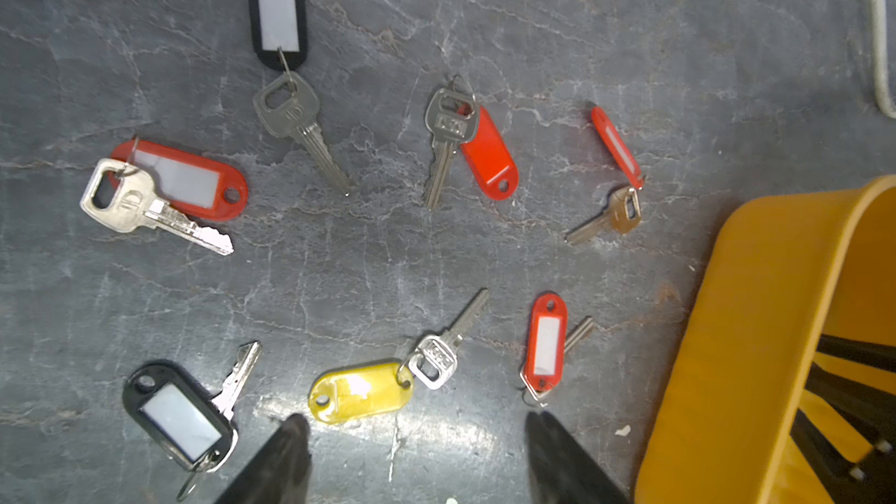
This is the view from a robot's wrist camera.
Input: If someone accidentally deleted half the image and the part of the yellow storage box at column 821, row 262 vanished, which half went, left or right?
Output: Right.
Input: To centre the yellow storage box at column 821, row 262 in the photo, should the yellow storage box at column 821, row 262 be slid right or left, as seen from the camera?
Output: Left.
